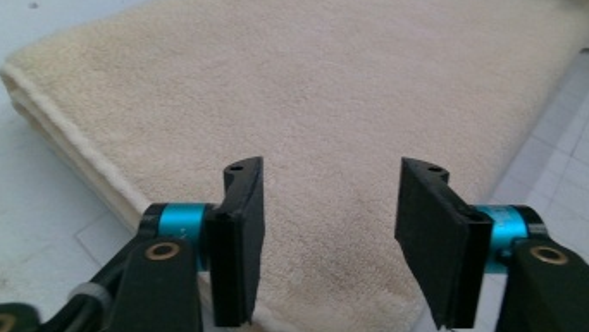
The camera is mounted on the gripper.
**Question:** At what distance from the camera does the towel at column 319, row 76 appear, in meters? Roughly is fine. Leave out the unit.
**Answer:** 0.20

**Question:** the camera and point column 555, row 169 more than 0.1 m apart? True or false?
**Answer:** True.

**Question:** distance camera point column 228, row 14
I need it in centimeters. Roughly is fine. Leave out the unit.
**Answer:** 22

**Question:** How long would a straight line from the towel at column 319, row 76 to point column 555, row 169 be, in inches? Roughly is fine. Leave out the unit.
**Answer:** 5

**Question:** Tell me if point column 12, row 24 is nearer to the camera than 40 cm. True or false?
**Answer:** True.

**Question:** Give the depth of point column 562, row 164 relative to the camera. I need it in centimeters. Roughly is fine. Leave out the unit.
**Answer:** 19

